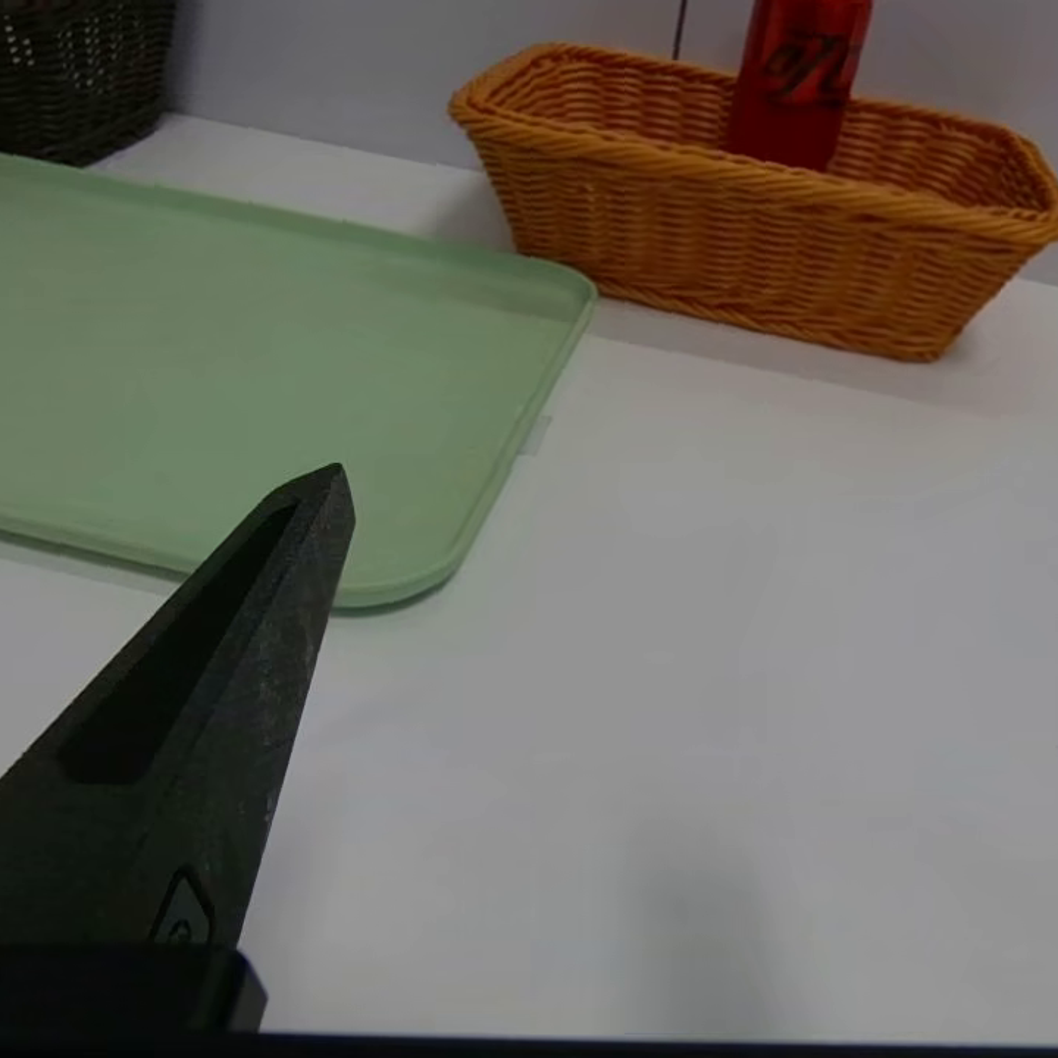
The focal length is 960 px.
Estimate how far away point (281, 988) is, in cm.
19.8
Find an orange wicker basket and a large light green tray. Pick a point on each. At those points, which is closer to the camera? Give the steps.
Orange wicker basket: pixel (855, 254), depth ≈ 43.6 cm
Large light green tray: pixel (40, 350), depth ≈ 37.5 cm
Compare the depths: 37.5 < 43.6
Closer: large light green tray
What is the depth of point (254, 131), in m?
0.628
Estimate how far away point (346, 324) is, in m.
0.428
